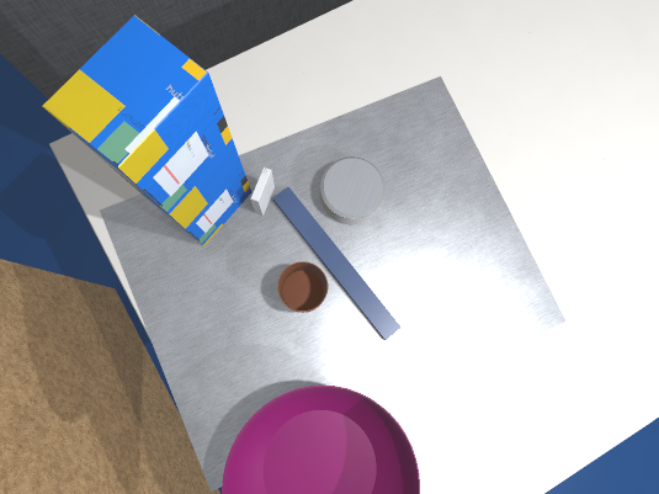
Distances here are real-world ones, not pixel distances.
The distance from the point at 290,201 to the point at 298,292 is 12.4 cm.
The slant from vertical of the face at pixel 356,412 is 42°.
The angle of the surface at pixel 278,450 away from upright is 90°.
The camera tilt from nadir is 13°.
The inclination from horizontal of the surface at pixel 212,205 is 90°.
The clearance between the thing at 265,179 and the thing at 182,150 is 1.6 cm.
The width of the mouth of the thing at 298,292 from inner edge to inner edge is 5.8 cm.
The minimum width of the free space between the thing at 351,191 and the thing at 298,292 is 7.6 cm.
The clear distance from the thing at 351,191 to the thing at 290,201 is 1.9 cm.
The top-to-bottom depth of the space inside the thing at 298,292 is 4.7 cm.
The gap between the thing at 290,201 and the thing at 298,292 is 1.6 cm.
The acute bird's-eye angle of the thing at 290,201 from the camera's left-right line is 52°.
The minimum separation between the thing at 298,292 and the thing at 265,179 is 8.6 cm.
